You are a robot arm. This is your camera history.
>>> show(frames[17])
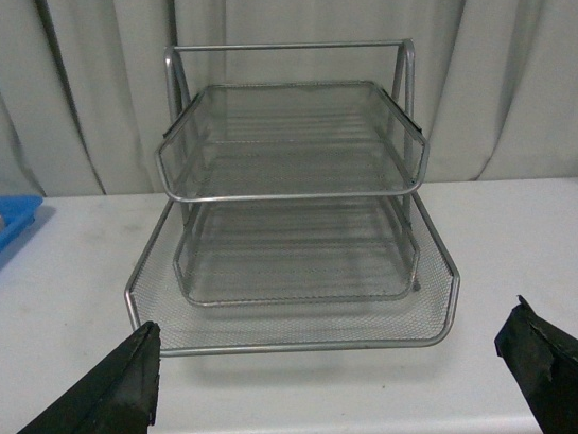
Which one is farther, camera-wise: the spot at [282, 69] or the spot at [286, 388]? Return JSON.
{"result": "spot at [282, 69]"}
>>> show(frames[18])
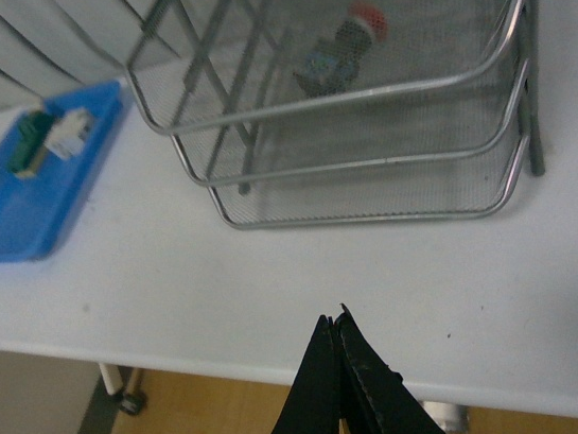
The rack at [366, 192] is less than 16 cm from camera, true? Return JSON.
{"result": false}
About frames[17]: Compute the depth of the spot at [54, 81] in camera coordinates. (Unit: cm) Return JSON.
{"result_cm": 61.8}
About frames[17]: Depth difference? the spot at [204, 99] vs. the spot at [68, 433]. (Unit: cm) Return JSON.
{"result_cm": 55.2}
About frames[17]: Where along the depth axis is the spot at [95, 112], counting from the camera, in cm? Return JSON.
{"result_cm": 64.2}
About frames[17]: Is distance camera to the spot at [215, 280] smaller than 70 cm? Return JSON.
{"result": true}
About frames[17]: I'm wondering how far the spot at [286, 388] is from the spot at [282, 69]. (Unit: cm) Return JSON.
{"result_cm": 45.3}
